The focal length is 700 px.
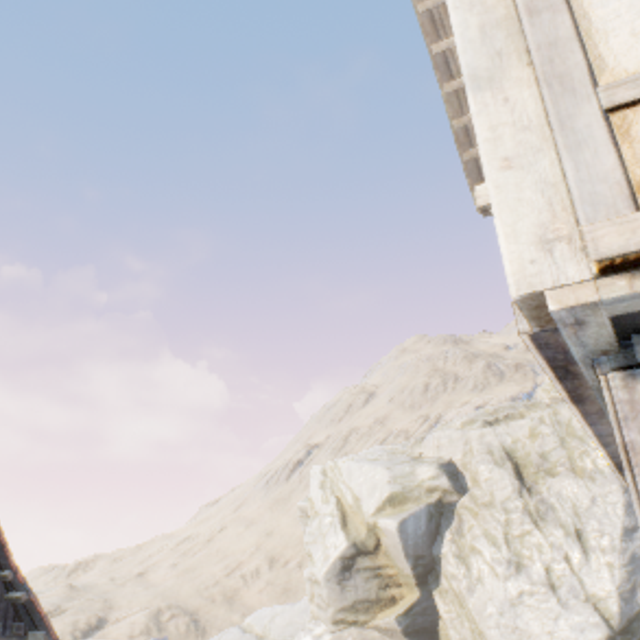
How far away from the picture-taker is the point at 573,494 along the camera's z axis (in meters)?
32.9

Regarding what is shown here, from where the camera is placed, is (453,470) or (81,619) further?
(81,619)

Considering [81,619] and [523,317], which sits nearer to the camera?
[523,317]

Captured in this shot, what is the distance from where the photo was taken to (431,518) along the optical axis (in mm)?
35653

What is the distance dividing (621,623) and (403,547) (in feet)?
30.6

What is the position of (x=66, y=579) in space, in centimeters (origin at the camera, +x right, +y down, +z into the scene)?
(-2818, 2807, 7691)

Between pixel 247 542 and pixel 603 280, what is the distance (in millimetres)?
72955

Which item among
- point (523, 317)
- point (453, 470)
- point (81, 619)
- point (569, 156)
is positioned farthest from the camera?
point (81, 619)

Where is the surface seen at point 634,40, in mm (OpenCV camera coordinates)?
(1027, -941, 2365)

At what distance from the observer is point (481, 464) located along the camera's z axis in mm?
36231

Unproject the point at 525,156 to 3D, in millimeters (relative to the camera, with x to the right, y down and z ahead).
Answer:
(687, -575, 2439)

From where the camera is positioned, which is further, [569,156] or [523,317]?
[523,317]

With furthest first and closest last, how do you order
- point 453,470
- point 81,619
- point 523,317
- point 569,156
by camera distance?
point 81,619, point 453,470, point 523,317, point 569,156

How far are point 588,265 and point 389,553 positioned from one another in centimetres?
3560

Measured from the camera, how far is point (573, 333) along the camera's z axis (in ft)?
7.98

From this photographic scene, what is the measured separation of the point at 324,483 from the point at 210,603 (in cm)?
2369

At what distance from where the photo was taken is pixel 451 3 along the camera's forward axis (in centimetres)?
281

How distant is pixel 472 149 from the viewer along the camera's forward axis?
7267mm

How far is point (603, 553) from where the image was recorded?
3081cm

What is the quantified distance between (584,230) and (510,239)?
25 centimetres

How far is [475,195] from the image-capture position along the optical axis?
7.35 m

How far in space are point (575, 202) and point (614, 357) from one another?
69cm

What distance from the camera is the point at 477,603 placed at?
32.6m
